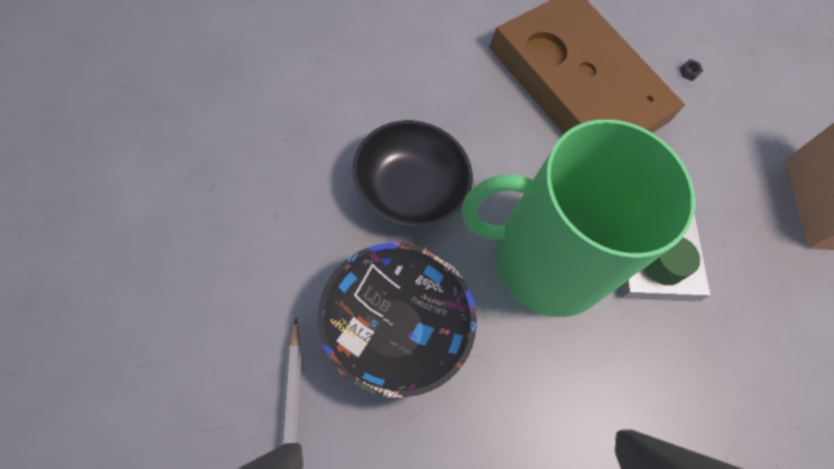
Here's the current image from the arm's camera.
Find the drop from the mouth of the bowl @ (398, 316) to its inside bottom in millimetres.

29 mm.

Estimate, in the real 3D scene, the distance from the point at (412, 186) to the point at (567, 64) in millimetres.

168 mm.

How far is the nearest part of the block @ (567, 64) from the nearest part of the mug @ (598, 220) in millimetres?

45 mm.

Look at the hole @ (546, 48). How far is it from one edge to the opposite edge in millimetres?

35 mm.

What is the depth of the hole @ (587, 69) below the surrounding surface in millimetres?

4 mm.

